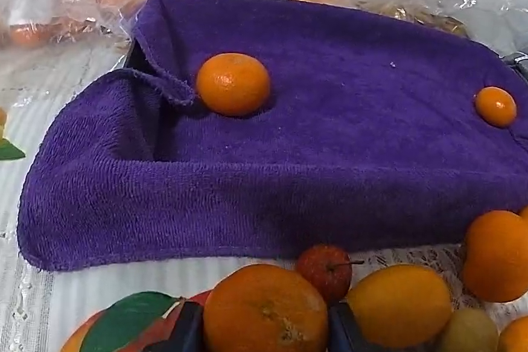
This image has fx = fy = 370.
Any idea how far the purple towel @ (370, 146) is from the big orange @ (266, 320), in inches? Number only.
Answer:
5.4
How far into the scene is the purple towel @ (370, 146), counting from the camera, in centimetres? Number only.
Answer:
20.5
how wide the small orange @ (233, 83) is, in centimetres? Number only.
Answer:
4.0
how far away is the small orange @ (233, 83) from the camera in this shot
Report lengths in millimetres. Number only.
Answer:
184
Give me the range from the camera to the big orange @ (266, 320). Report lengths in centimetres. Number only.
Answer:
10.3
